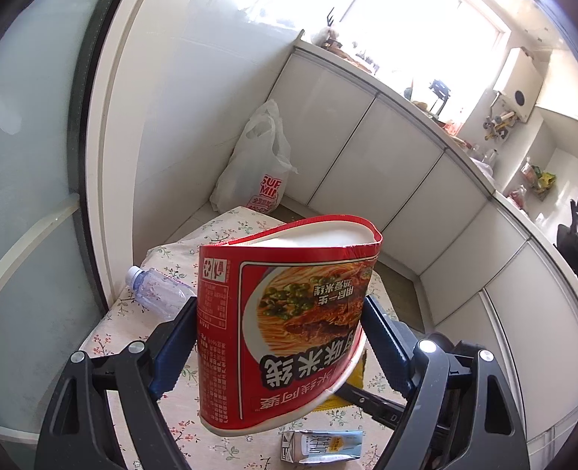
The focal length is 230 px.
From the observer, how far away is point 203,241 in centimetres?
43.1

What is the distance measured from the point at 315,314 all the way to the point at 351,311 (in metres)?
0.021

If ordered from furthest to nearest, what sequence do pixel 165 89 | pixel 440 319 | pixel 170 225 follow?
pixel 440 319, pixel 170 225, pixel 165 89

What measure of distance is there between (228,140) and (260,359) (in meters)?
0.831

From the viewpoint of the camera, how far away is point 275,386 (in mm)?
80

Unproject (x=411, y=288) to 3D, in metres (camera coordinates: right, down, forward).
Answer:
(0.743, 0.317, 1.235)

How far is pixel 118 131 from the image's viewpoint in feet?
0.490

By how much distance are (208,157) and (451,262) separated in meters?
1.252

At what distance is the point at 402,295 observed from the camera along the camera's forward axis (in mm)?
1128

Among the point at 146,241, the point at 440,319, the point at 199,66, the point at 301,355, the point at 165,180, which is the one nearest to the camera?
the point at 301,355

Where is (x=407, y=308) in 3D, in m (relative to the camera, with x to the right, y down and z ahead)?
(0.633, 0.387, 1.068)

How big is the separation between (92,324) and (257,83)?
83.7 cm

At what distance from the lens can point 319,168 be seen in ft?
3.363

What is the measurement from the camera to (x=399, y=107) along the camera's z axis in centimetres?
80.1

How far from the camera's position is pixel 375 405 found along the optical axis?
15.6cm

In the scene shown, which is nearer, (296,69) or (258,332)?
(258,332)

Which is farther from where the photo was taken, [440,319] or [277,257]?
[440,319]

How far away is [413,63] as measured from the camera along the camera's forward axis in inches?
42.04

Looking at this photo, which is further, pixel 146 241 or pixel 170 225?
pixel 170 225

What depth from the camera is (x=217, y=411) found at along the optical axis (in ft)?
0.243

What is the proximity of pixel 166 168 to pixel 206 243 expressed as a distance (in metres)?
0.225

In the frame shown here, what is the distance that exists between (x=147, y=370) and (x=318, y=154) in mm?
1031

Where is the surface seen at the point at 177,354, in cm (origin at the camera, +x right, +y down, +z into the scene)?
(-4.5, 4.8, 7.7)
